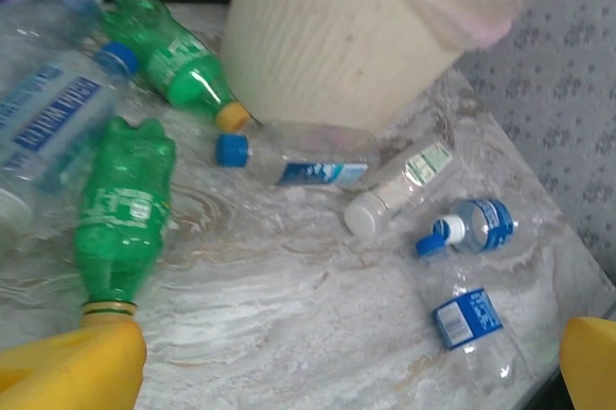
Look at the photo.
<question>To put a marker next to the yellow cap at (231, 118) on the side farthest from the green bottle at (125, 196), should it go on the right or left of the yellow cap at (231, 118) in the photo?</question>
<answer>Right</answer>
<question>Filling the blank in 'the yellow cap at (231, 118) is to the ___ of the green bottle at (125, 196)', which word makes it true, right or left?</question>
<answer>Right</answer>
